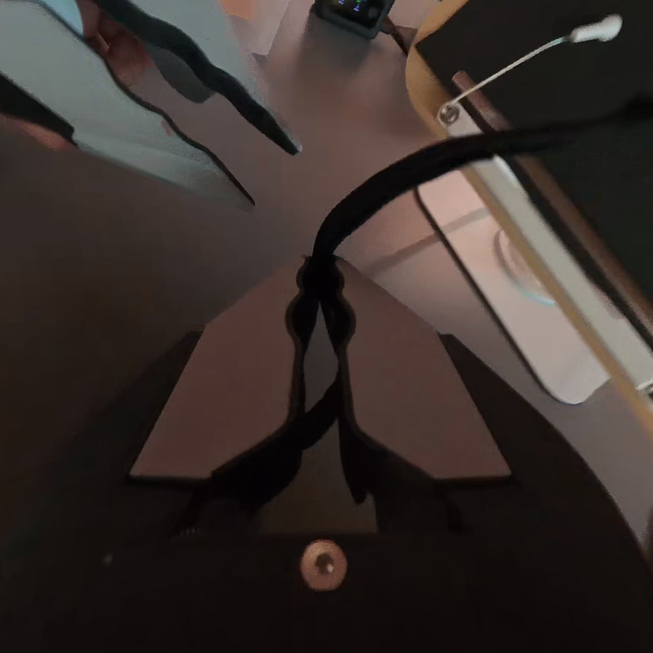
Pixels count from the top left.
Camera-to-point at (10, 194) range? About 19.9 cm
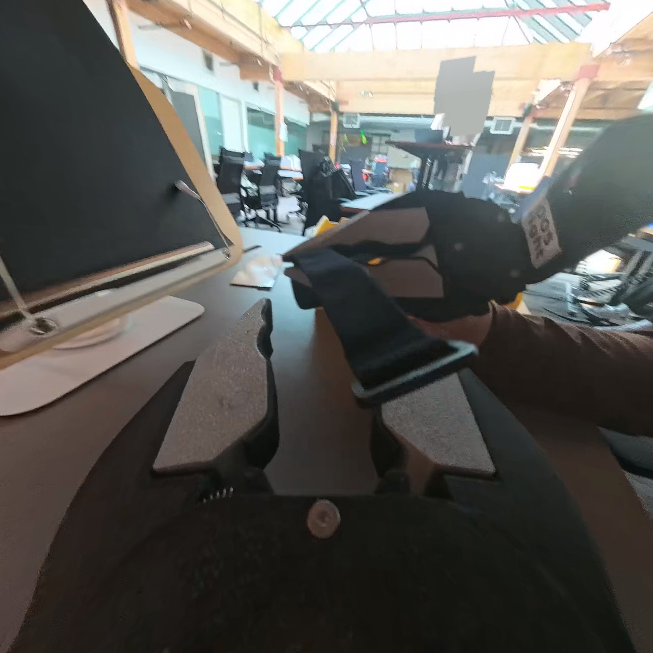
Camera-to-point at (631, 103) range? About 467.8 cm
